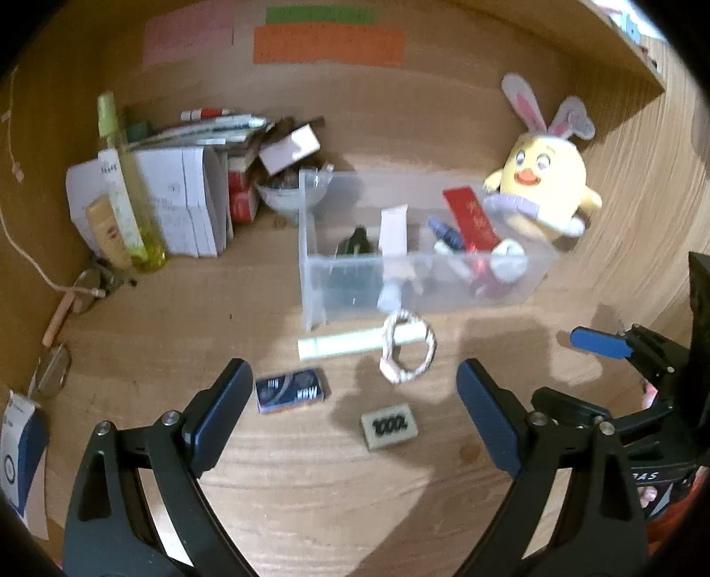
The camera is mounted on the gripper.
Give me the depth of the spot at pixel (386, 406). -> ~19 centimetres
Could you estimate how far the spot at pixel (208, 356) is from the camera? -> ~20 centimetres
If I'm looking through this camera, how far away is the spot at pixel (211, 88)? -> ~27 centimetres
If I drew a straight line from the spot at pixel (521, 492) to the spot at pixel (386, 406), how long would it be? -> ~16 centimetres
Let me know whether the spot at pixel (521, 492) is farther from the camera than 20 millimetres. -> Yes
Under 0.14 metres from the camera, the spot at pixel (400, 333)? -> No
